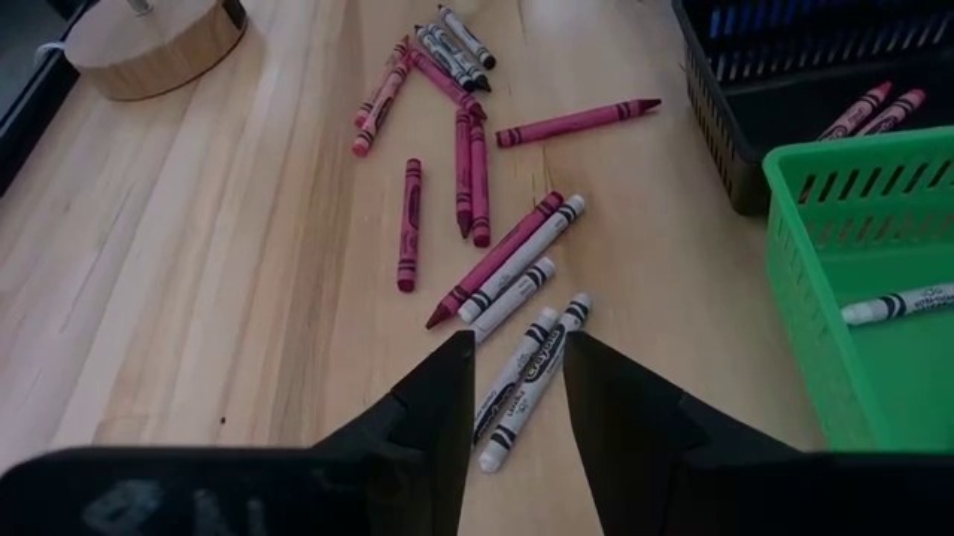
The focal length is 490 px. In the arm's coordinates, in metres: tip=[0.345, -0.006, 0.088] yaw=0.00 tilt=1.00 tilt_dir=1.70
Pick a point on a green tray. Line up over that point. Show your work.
Green tray: at (862, 191)
Spot straight below the gripper: (556, 463)
Offset right in the picture ≈ 0.123 m
Offset up in the picture ≈ 0.080 m
Picture right, in the arm's axes = (cos(yaw), sin(yaw)) = (cos(0.00), sin(0.00)) = (1.000, 0.000)
Picture up, in the arm's axes = (-sin(yaw), cos(yaw)) = (0.000, 1.000)
Move = offset right · picture right + offset up · picture up = 0.123 · (1.000, 0.000) + 0.080 · (0.000, 1.000) = (0.123, 0.080) m
New position = tip + move = (0.345, -0.006) + (0.123, 0.080) = (0.468, 0.074) m
Distance to move = √(0.123² + 0.080²) = 0.147 m
Already lined up (within 0.02 m)? 0.147 ≥ 0.02, so no
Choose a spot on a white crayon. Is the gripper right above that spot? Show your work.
White crayon: at (547, 359)
Spot straight below the gripper: (556, 463)
Offset right in the picture ≈ 0.000 m
Offset up in the picture ≈ 0.039 m
Picture right, in the arm's axes = (cos(yaw), sin(yaw)) = (cos(0.00), sin(0.00)) = (1.000, 0.000)
Picture up, in the arm's axes = (-sin(yaw), cos(yaw)) = (0.000, 1.000)
Move = offset right · picture right + offset up · picture up = 0.000 · (1.000, 0.000) + 0.039 · (0.000, 1.000) = (0.000, 0.039) m
New position = tip + move = (0.345, -0.006) + (0.000, 0.039) = (0.345, 0.033) m
Distance to move = √(0.000² + 0.039²) = 0.039 m
Lined up (within 0.02 m)? 0.039 ≥ 0.02, so no
